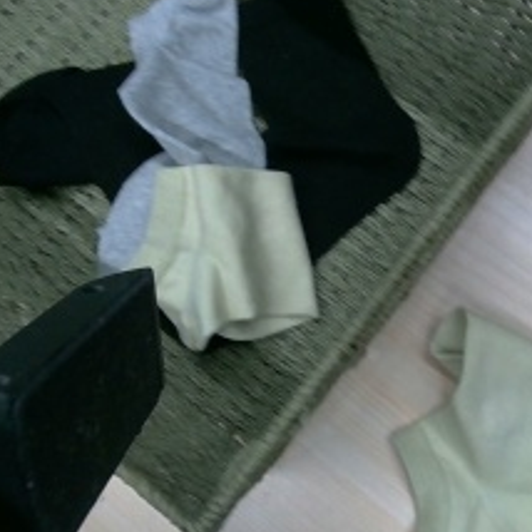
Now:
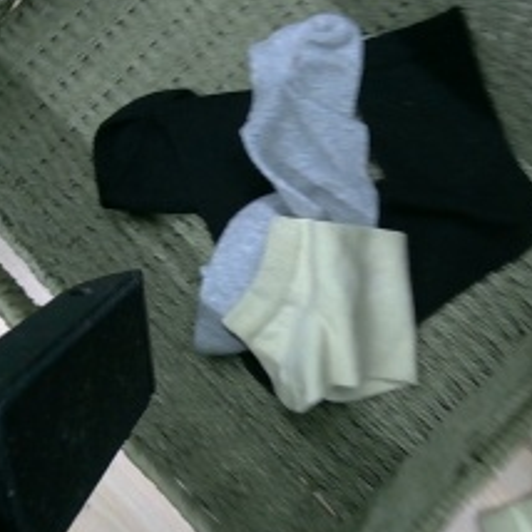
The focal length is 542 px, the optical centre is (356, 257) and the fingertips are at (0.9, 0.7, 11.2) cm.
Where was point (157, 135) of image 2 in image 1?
[48, 112]
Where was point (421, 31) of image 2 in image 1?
out of view
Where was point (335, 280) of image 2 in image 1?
[220, 218]
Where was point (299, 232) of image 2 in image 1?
[184, 179]
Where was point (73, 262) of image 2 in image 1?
out of view
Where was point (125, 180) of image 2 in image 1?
[19, 158]
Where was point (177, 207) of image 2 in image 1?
[73, 178]
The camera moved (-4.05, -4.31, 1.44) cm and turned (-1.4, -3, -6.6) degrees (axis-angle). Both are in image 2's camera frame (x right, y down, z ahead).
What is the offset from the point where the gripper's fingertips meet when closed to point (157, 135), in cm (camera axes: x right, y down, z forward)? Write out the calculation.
In image 1: (48, 112)
Lens distortion: small
Without the rotation = (48, 112) rotated by (1.4, 3, 6.6) degrees = (101, 70)
Disparity in y = 70 - 135 = -65 px
Pixels from centre = 70 - 257 = -187 px
Depth = (focal length × move down - pixels from centre × move ahead) / disparity = (542 × (-4.31) - (-187) × 1.44) / (-65) = (-2336.02 - (-269.28)) / (-65) = -2066.74 / (-65) = 31.8 cm
Right of the camera = (x - centre x) × depth / focal length = (157 - 356) × 31.8 / 542 = -11.7 cm
Down from the camera = (y - centre y) × depth / focal length = (135 - 257) × 31.8 / 542 = -7.2 cm
Offset = (right, down, depth) - fingertips = (-11.7, -7.2, 31.8) - (0.9, 0.7, 11.2) = (-12.6, -7.9, 20.6) cm
Is that point where the fingertips would close? no
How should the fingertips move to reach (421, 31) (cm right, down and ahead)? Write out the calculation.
In image 1: out of view, so can't triangulate
Depth ≈ 30.8 cm
Right of the camera ≈ 3.7 cm
Down from the camera ≈ -13.0 cm
Offset = (right, down, depth) - fingertips = (3.7, -13.0, 30.8) - (0.9, 0.7, 11.2) = (2.8, -13.7, 19.6) cm
Is that point where the fingertips would close? no
